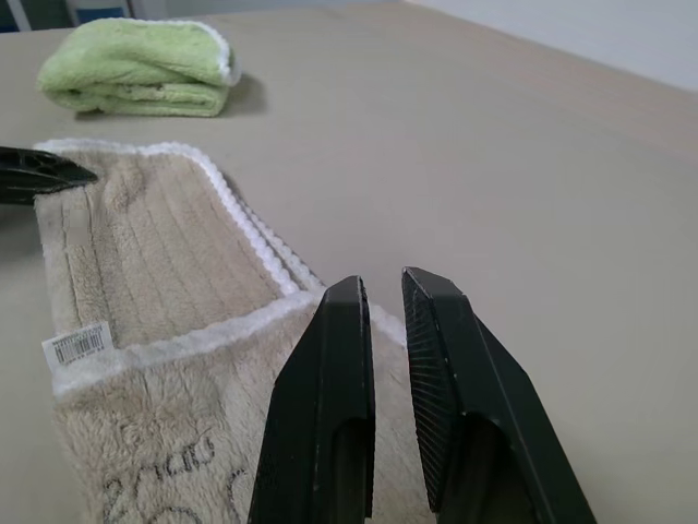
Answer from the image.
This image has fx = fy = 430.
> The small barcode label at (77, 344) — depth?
171 millimetres.
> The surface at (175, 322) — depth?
189 millimetres.
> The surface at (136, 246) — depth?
231 millimetres.
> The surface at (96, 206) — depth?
256 millimetres.
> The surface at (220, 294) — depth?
205 millimetres.
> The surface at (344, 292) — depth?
84 millimetres.
